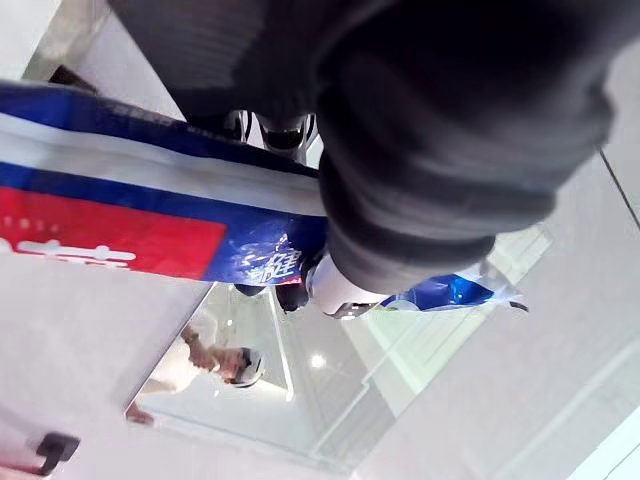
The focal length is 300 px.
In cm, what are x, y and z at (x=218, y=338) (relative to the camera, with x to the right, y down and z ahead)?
(-20.9, 16.9, 58.8)

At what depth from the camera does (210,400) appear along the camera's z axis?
63.5 centimetres

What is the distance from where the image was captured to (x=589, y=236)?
28.57 inches

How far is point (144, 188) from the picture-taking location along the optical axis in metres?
0.087

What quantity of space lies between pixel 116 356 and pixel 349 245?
0.622m

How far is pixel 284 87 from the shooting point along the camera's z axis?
0.074m

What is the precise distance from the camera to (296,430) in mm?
765

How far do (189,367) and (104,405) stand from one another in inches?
6.36

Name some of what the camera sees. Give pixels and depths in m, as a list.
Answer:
- tube [121, 205]: 0.085 m

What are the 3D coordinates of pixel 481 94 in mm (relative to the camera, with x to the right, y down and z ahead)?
(22, -22, 43)

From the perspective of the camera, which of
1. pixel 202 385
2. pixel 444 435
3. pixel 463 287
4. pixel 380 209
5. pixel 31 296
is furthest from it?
pixel 444 435

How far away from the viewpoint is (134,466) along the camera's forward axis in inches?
25.51

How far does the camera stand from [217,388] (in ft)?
2.067

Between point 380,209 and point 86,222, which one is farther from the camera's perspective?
point 86,222

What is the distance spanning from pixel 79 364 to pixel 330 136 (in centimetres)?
65.8

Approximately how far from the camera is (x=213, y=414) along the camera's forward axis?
0.653 meters

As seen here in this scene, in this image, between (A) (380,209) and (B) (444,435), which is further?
(B) (444,435)

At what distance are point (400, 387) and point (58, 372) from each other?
72.6cm
